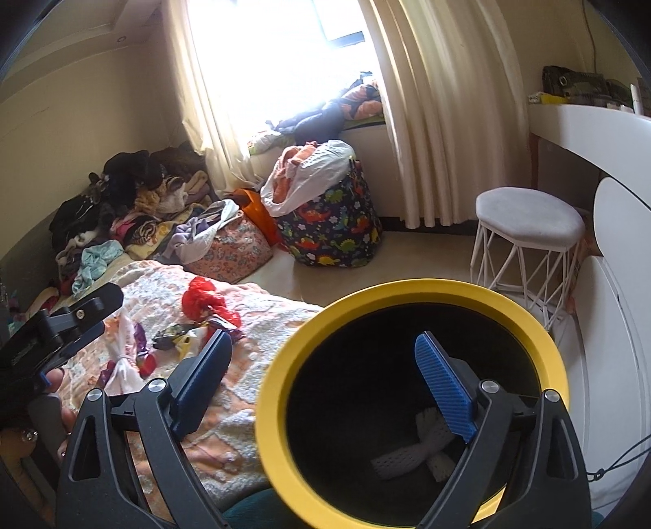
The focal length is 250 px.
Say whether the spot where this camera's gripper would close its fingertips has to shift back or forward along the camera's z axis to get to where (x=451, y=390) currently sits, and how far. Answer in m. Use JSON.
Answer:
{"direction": "back", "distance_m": 0.054}

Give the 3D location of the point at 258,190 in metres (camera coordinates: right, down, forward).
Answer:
(-0.470, -0.555, 1.715)

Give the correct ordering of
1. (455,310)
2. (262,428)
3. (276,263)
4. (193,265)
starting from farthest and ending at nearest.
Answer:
(276,263) → (193,265) → (455,310) → (262,428)

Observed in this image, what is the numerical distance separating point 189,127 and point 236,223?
1028 millimetres

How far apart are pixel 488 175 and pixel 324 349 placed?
1122mm

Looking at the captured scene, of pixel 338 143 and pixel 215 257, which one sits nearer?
pixel 338 143

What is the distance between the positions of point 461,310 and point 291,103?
1.789 meters

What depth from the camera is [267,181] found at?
1200 mm

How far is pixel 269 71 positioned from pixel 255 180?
859 millimetres

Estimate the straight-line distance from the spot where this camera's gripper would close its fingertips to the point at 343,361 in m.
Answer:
0.155

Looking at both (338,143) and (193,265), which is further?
(193,265)

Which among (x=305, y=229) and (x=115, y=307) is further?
(x=305, y=229)

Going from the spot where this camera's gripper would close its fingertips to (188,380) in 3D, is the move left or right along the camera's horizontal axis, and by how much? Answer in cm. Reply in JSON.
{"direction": "left", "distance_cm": 5.2}

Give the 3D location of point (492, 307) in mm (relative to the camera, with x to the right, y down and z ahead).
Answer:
(175, 42, 213)

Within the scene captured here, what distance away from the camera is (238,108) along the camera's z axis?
1.455m

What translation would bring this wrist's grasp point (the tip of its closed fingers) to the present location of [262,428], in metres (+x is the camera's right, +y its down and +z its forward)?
(-0.050, 0.091, 0.035)

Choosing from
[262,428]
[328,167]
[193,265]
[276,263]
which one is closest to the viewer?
[262,428]

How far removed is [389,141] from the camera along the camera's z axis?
1.121m

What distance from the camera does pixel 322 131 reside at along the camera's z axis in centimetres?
122.7

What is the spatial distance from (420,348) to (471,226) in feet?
4.233

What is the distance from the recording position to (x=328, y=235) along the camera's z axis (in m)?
1.153

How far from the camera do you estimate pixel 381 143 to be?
45.39 inches

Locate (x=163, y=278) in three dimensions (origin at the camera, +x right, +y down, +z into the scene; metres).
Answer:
(-0.395, 0.027, 0.524)

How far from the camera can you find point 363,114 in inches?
44.54

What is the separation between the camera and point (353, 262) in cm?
124.1

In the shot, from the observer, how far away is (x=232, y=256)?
138.8cm

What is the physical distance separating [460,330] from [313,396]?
178mm
